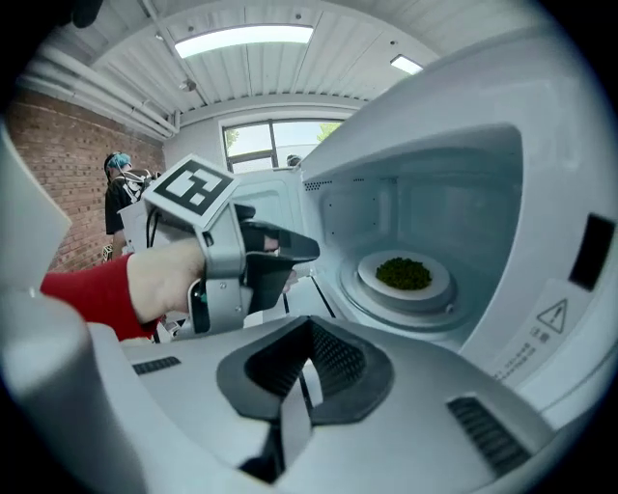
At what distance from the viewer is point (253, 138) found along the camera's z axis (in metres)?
1.93

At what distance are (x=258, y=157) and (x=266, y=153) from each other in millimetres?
138

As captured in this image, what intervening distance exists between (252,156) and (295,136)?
30.70 inches

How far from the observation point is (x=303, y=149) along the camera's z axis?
2144mm

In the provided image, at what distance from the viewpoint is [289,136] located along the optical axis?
80.03 inches

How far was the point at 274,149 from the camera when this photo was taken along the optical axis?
2.04 metres

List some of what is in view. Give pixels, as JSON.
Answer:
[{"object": "brick wall", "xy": [58, 163]}, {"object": "red sleeve", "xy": [81, 294]}, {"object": "white plate", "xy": [436, 287]}, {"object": "food", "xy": [404, 272]}, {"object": "turntable", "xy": [359, 301]}, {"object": "person", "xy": [118, 193]}]

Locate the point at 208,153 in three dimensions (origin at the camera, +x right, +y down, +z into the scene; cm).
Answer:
(-151.1, -133.5, 169.6)

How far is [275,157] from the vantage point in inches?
82.36

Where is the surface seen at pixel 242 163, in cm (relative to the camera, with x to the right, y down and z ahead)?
(-105.0, -125.9, 200.0)

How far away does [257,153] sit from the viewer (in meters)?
2.01

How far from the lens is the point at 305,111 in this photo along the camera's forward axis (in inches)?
70.04

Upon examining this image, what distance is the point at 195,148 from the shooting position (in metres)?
1.60

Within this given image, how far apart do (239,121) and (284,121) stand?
27.68 inches
